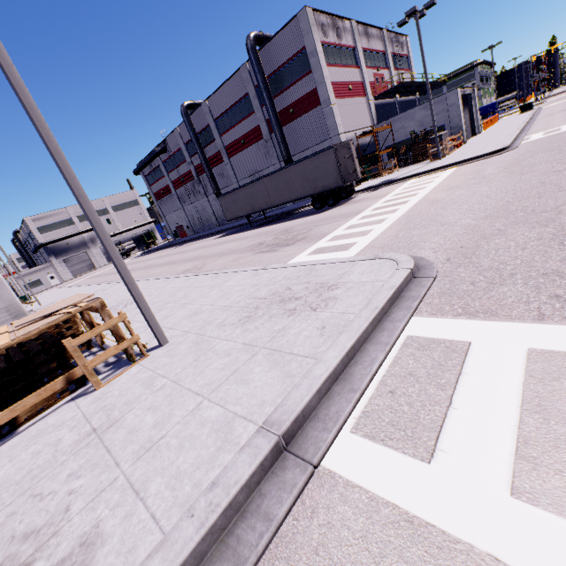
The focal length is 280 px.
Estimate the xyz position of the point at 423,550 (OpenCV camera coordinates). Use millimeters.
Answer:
(1011, 1929, 2041)

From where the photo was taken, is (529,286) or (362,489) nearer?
(362,489)

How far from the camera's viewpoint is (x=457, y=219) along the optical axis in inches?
333

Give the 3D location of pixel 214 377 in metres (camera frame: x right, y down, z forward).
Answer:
(-1.13, 1.55, 4.65)

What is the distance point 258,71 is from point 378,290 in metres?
29.7

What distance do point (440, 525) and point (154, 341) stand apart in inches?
266

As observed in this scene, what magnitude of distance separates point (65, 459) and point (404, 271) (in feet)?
21.1

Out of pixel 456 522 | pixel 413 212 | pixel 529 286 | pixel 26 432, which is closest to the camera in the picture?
pixel 456 522

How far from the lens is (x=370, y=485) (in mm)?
2557

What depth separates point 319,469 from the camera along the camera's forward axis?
9.41ft

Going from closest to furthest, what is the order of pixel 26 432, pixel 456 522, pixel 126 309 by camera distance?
pixel 456 522 → pixel 26 432 → pixel 126 309

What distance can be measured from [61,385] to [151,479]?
12.4ft

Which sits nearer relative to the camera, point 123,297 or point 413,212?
point 413,212

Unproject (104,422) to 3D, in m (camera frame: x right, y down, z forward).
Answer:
(-2.87, 2.25, 4.56)

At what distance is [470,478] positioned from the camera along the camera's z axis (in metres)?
2.35

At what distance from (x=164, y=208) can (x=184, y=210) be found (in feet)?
21.9

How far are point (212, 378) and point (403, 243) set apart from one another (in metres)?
6.44

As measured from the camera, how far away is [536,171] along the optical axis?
10.4 meters

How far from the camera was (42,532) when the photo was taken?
9.89 ft

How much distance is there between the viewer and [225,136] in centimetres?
3559

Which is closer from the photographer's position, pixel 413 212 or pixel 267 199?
pixel 413 212

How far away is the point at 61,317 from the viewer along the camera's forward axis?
560 cm

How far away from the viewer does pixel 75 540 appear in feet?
9.14
